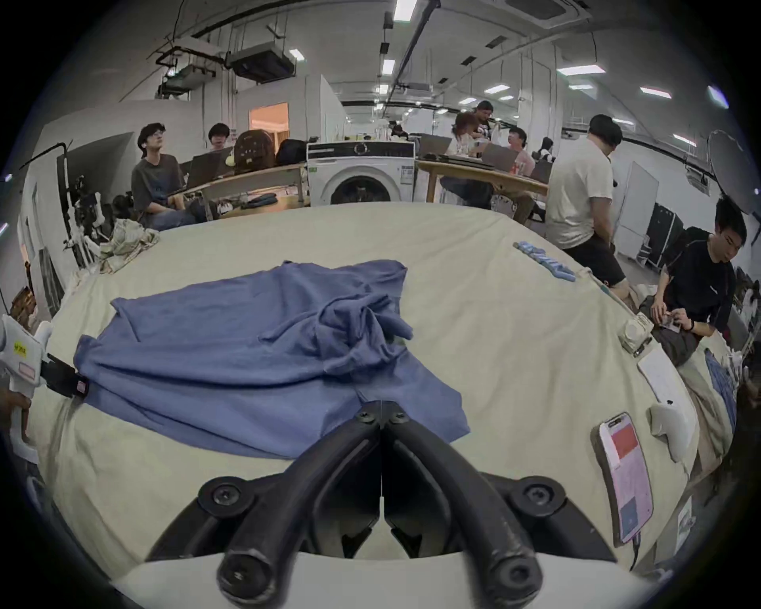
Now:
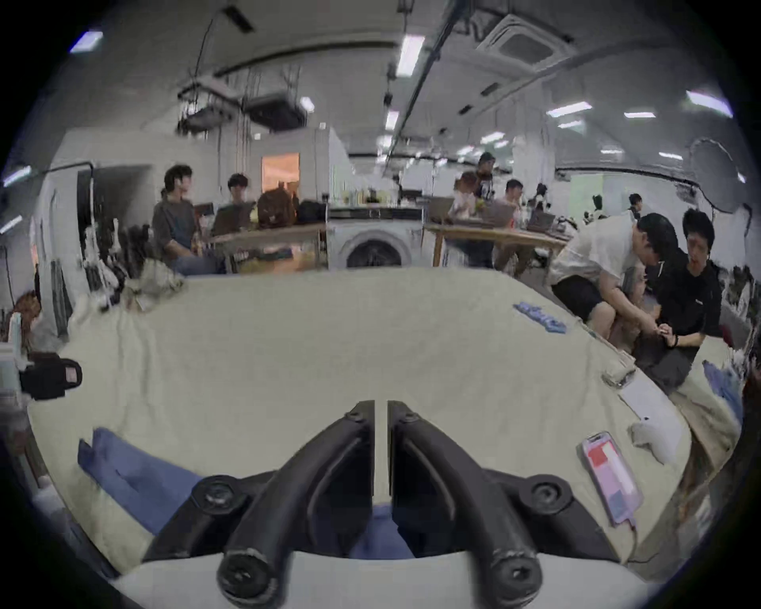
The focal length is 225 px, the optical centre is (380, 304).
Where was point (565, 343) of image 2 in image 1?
[575, 294]
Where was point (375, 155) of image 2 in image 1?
[371, 103]
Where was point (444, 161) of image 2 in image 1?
[445, 110]
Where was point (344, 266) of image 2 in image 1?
[327, 204]
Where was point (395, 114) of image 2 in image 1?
[391, 62]
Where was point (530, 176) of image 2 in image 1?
[535, 131]
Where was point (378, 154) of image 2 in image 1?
[375, 102]
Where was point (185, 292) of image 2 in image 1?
[157, 245]
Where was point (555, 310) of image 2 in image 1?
[561, 256]
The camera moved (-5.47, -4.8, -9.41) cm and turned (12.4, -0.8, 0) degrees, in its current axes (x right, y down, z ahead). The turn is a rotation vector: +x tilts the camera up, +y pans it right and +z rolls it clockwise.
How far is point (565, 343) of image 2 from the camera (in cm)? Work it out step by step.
In image 1: (575, 294)
Lens distortion: too large to triangulate
Depth ≈ 45.3 cm
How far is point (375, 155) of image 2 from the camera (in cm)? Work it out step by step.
In image 1: (371, 103)
Lens distortion: too large to triangulate
Depth ≈ 633.9 cm
